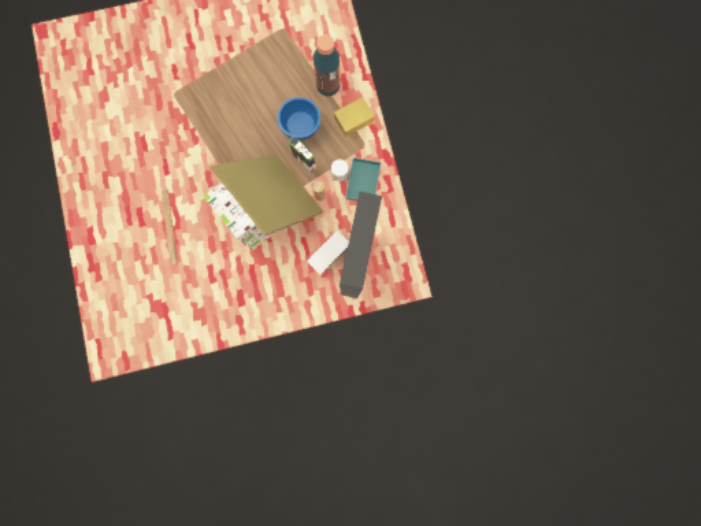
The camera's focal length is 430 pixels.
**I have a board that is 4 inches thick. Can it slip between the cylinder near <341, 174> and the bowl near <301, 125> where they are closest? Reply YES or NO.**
NO

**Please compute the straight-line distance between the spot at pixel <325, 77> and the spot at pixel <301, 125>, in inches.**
4 inches

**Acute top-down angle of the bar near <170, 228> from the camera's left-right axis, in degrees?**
80 deg

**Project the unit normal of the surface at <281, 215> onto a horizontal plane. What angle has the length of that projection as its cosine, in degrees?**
41 deg

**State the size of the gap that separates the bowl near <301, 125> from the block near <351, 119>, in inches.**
1 inch

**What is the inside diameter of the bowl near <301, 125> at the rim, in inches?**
3 inches

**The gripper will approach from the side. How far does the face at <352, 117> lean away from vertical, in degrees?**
89 deg

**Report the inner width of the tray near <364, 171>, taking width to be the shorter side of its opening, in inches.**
2 inches

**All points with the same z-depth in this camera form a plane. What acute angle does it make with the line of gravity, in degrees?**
82 deg

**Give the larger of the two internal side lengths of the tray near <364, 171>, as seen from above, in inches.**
3 inches

